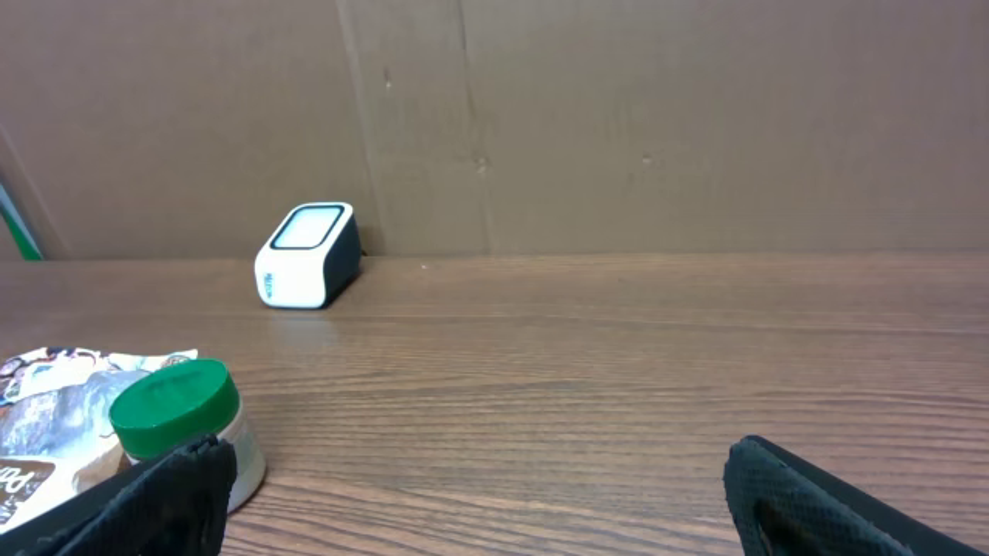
1. Along the tool's pointing axis, how far past the tip is the green-lidded jar? Roughly is fine. Tell me briefly.
160 mm more.
2. How far do I shift left or right to line up with the green-lidded jar? Roughly is fine. Tell me briefly.
Something like 185 mm to the left.
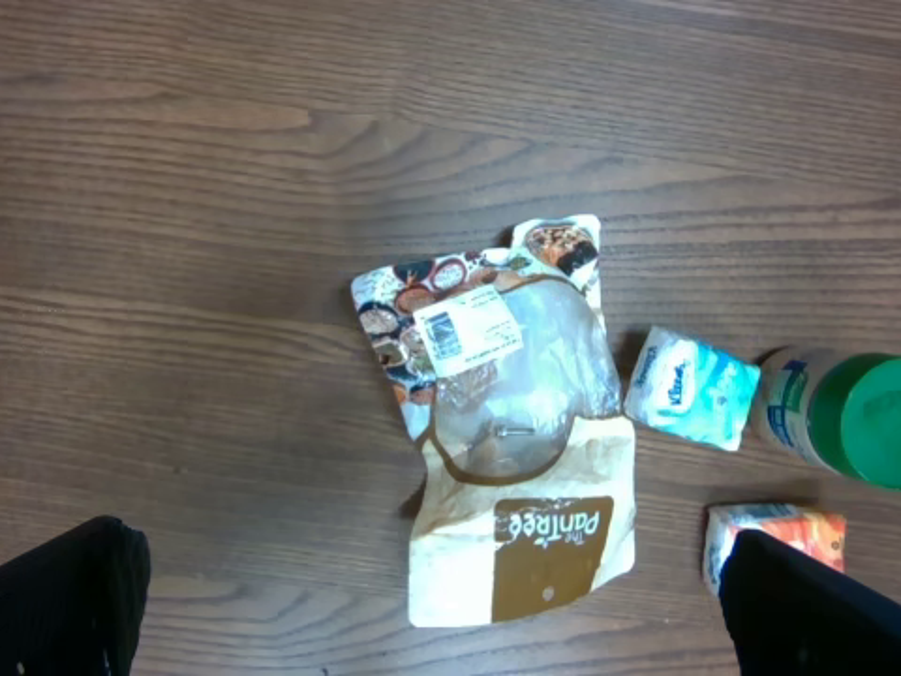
3. Along the tool's pointing axis, how far past the tip is the small barcode? Roughly is fine. Tell me briefly.
213 mm more.
4. How far do I shift left or right to line up with the small barcode? Roughly is fine. Tell me briefly.
Something like 6 mm to the right.
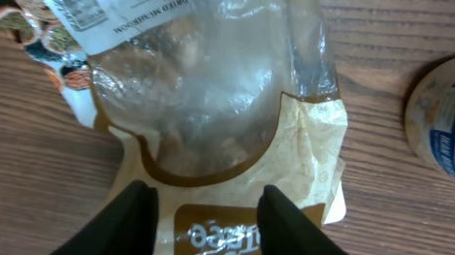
5. Along the tool's pointing axis, how far past the tip is the printed barcode? Roughly is fine. Tell me briefly.
53 mm more.
6. How far do I shift left or right to line up with the printed barcode? Roughly is fine. Tell me briefly.
Something like 45 mm to the left.
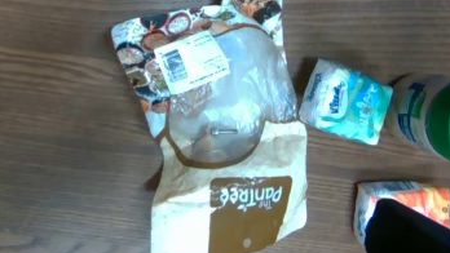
7. Along the tool's pointing axis, how far past the tip is the small barcode @ (177, 72)? Roughly is fine. Tell me briefly.
211 mm more.
8. How far do I shift left or right to line up with the small barcode @ (177, 72)? Roughly is fine. Tell me briefly.
Something like 9 mm to the right.
